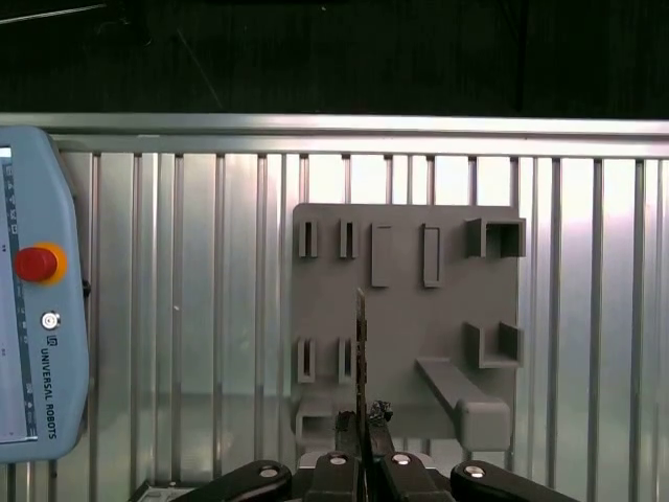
Point (253, 279) appears at a camera distance of 39.0 centimetres.
The camera's distance to point (108, 126) comes out to 38.8 centimetres.
The camera's distance to point (76, 116) comes out to 38.9 centimetres.
Point (325, 441) appears at a camera distance of 34.9 centimetres.
Comparing point (376, 71) with point (46, 195), the object at greater depth is point (376, 71).
The straight-line distance between point (376, 71) and point (253, 279) is 98.7 centimetres.
